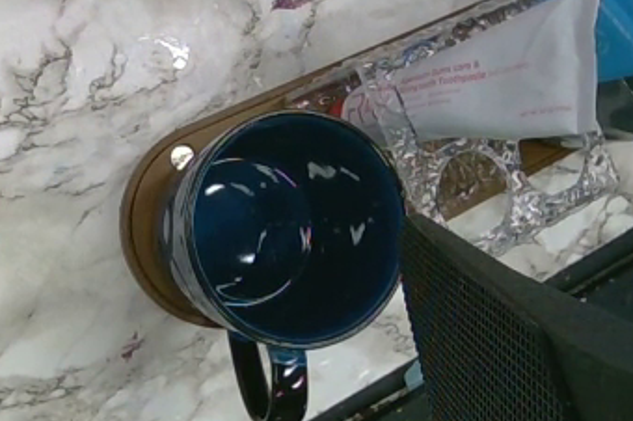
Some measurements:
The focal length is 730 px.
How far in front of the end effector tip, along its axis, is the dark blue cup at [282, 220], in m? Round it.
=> 0.11 m forward.
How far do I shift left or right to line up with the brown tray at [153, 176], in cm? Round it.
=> Close to 3 cm to the left.
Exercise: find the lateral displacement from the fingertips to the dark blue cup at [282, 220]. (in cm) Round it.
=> 3 cm to the right, more or less.
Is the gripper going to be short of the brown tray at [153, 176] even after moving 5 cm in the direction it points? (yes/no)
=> Yes.
